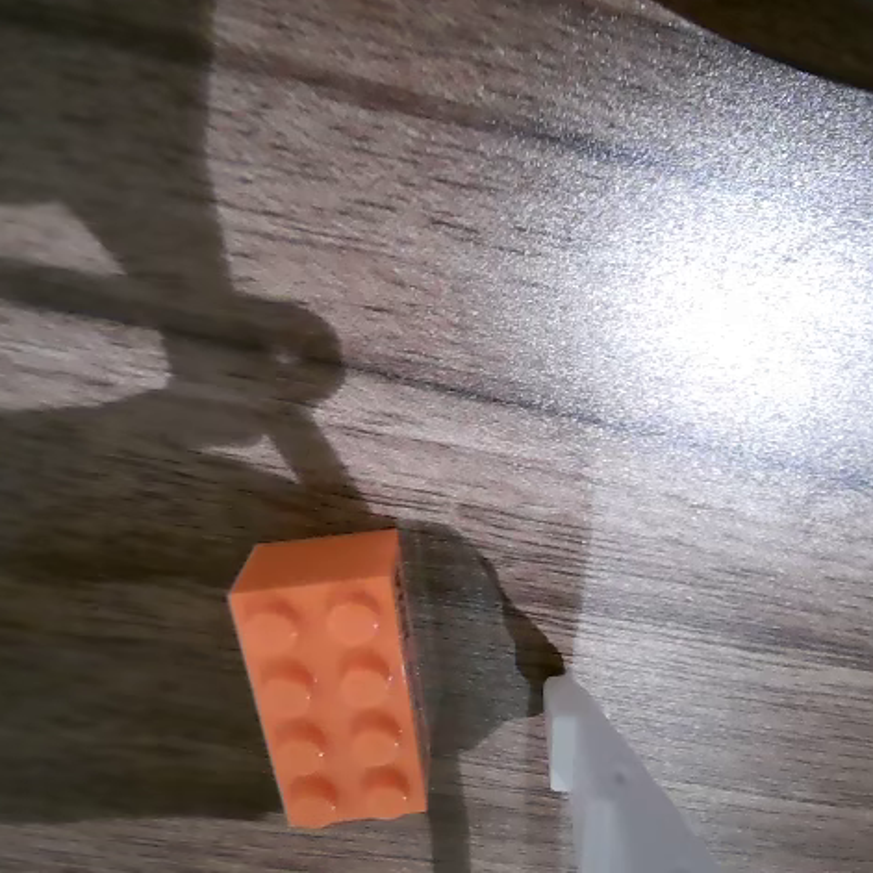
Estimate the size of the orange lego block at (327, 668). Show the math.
Physical span ~ 3.2 cm
Edges: (310, 540), (347, 819)
Span in pixels = sqrt((347 - 310)**2 + (819 - 540)**2) = 281 px
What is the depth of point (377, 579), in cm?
6.4
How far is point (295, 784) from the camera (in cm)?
7.2
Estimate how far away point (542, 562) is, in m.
0.075
